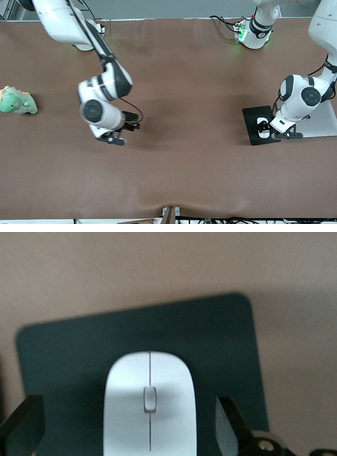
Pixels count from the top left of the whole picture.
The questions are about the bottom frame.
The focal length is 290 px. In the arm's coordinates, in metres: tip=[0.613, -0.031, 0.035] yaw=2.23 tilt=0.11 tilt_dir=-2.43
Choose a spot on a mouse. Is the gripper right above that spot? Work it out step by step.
Mouse: at (150, 414)
Spot straight below the gripper: (132, 402)
Offset right in the image ≈ 0.011 m
Offset up in the image ≈ -0.007 m
Image right, in the arm's axes = (cos(yaw), sin(yaw)) = (cos(2.23), sin(2.23)) = (-0.612, 0.790)
Image up, in the arm's axes = (-sin(yaw), cos(yaw)) = (-0.790, -0.612)
Move = offset right * image right + offset up * image up = 0.011 * (-0.612, 0.790) + (-0.007) * (-0.790, -0.612) = (-0.001, 0.013) m
Target = tip + move = (0.613, -0.031) + (-0.001, 0.013) = (0.612, -0.018) m
Length of the move = sqrt((-0.001)^2 + 0.013^2) = 0.013 m
Lined up (within 0.02 m)? 0.013 < 0.02, so yes
